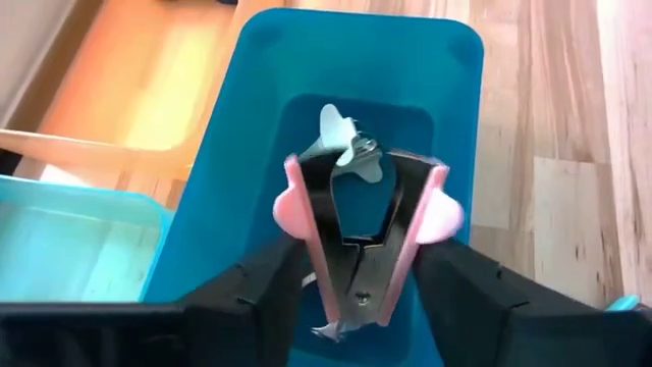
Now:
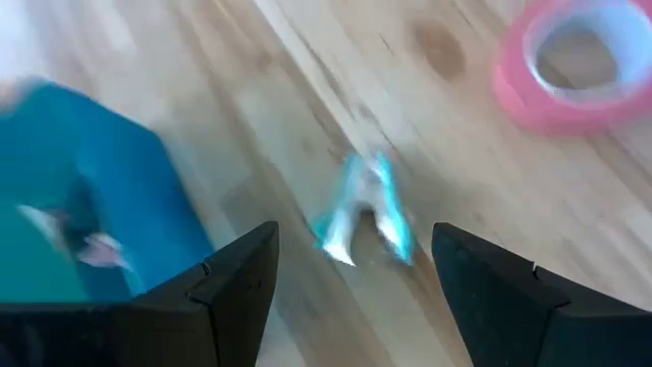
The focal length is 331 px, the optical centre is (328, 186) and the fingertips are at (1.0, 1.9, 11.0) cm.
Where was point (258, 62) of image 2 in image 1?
[576, 152]
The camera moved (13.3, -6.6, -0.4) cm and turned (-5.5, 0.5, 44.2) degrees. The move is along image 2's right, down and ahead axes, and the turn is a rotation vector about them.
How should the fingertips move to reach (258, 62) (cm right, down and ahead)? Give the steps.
Same point in image 1: (576, 152)
Lens distortion: small
With the camera's turn undone = (576, 152) rotated by (5.5, -0.5, -44.2) degrees = (473, -46)
Parallax in x = 473 - 258 = 215 px
Pixels from centre = 473 - 328 = 145 px
Depth = (focal length * move right - pixels from centre * move ahead) / parallax = (331 * 13.3 - 145 * (-0.4)) / 215 = (4402.3 - (-58)) / 215 = 4460.3 / 215 = 20.7 cm
Right of the camera = (x - centre x) * depth / focal length = (258 - 328) * 20.7 / 331 = -4.4 cm
Down from the camera = (y - centre y) * depth / focal length = (62 - 186) * 20.7 / 331 = -7.8 cm
Offset = (right, down, depth) - fingertips = (-4.4, -7.8, 20.7) - (1.0, 1.9, 11.0) = (-5.4, -9.7, 9.7) cm
Between the fingers? no
